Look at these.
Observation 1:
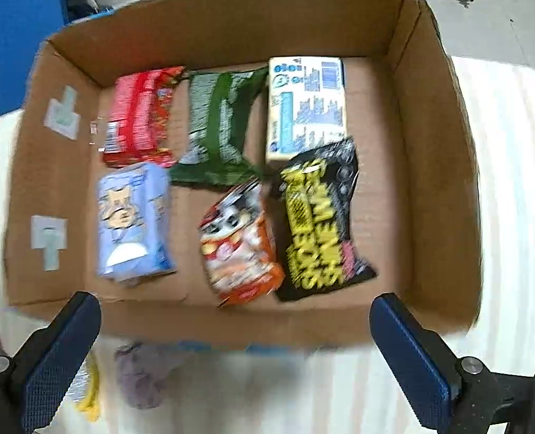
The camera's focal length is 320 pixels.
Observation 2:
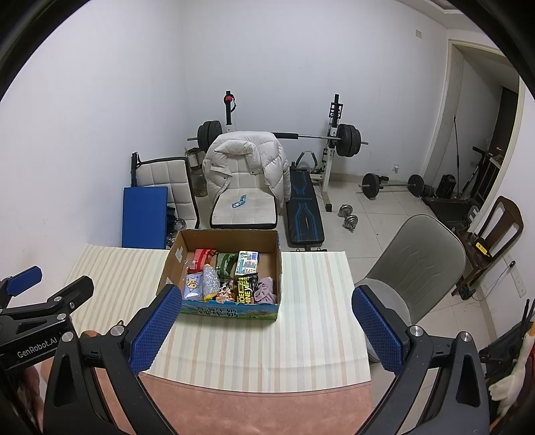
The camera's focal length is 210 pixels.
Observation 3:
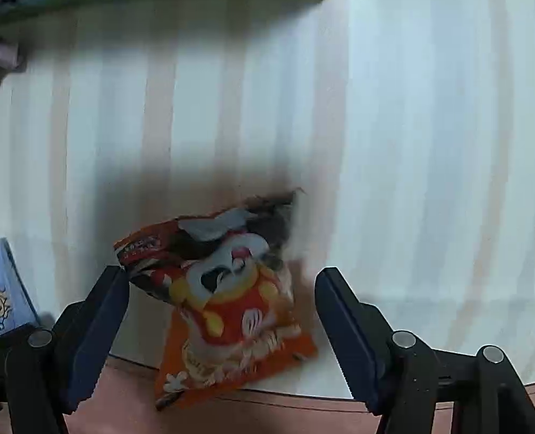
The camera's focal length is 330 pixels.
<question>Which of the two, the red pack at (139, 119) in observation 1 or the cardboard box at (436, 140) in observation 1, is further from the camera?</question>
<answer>I'd go with the red pack.</answer>
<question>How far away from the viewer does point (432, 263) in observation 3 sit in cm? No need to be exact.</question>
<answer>Looks like 15 cm.</answer>
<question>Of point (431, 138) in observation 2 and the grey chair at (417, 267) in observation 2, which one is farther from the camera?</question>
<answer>I'd go with point (431, 138) in observation 2.</answer>
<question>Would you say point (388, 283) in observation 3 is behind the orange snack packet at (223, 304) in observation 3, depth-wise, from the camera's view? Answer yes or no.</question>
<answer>Yes.</answer>
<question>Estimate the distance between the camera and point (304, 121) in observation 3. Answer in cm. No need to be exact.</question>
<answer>Roughly 14 cm from the viewpoint.</answer>
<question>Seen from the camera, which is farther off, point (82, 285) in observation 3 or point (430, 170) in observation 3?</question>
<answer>Point (82, 285) in observation 3, it's more distant.</answer>
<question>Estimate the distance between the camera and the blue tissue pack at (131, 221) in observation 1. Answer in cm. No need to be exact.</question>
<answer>The depth is 25 cm.</answer>
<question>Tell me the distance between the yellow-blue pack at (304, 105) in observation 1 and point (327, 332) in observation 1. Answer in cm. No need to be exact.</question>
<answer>About 16 cm.</answer>
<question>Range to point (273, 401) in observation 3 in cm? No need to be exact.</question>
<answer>I'd estimate 18 cm.</answer>
